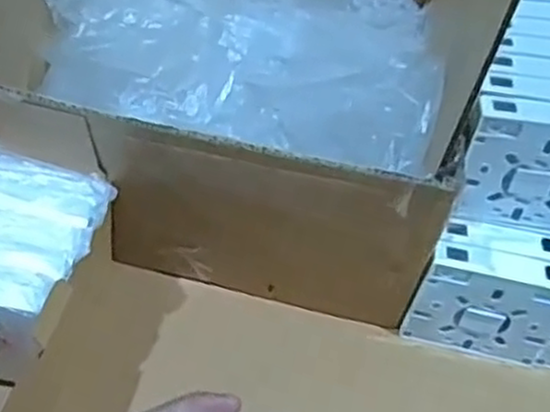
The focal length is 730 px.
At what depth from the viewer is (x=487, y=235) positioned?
505 millimetres

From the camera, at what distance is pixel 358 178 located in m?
0.438

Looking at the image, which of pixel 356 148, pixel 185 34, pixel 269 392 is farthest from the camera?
pixel 269 392

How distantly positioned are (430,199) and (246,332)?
203 mm

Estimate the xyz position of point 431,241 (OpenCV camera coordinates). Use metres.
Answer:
(0.091, 0.019, 0.471)

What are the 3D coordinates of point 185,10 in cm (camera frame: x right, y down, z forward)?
(-6.7, -14.8, 53.8)

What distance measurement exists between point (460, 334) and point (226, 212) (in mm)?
176

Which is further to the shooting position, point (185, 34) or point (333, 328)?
point (333, 328)

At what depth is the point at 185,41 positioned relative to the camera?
523mm

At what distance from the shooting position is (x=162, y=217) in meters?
0.506

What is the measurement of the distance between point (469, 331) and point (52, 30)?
35.6cm

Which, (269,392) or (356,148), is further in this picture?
(269,392)

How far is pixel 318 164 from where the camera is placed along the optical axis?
0.436 meters

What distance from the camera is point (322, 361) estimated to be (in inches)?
23.20

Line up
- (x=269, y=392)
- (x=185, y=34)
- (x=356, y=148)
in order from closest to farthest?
1. (x=356, y=148)
2. (x=185, y=34)
3. (x=269, y=392)

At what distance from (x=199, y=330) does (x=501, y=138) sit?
0.852 ft

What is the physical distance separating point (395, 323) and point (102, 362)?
204 millimetres

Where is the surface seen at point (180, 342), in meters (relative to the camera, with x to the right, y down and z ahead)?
(-0.074, 0.103, 0.571)

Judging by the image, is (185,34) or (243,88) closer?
(243,88)

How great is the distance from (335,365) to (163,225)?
0.177m

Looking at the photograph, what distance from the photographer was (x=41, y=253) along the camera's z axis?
42.4cm

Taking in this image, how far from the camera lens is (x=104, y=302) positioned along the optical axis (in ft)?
1.665

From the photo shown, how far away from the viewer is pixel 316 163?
0.436 m
